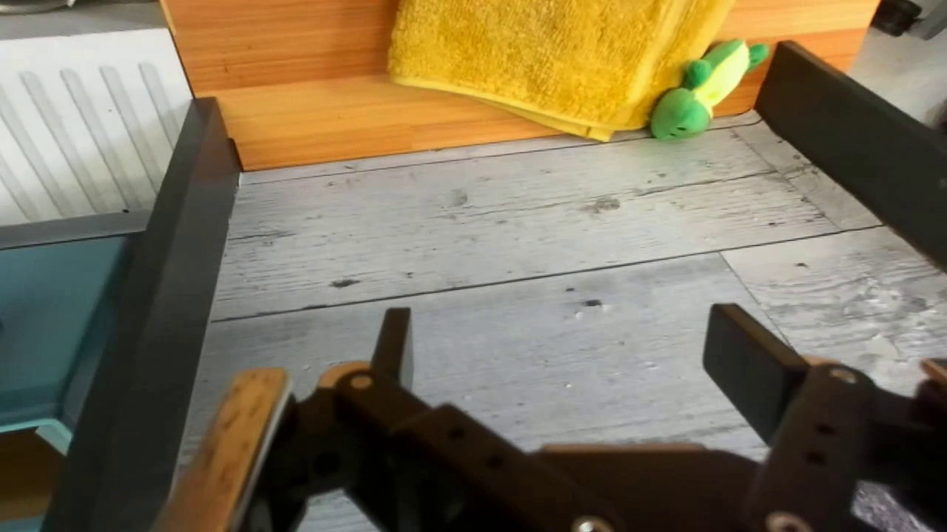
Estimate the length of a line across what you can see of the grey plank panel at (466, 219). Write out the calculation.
True size ≈ 30.1 cm
Opposite edges: (226, 253), (786, 176)
Apparent size = √((786 - 226)² + (253 - 176)²) = 565 px
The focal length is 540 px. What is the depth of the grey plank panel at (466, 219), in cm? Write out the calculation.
Depth = focal length · true size / apparent size = 540 · 30.1 / 565 = 28.8 cm
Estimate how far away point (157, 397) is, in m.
0.180
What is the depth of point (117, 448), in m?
0.155
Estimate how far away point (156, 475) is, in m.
0.172
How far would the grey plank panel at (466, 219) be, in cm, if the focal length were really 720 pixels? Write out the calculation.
Depth = focal length · true size / apparent size = 720 · 30.1 / 565 = 38.4 cm
